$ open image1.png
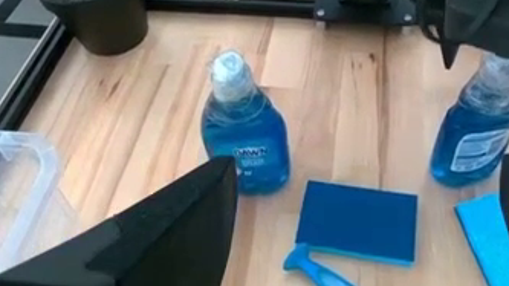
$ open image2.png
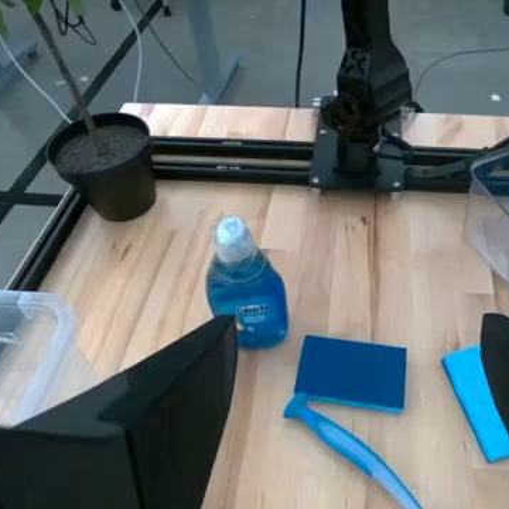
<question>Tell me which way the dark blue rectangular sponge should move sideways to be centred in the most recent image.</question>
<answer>Left.</answer>
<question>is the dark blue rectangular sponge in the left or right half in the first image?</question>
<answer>Right.</answer>
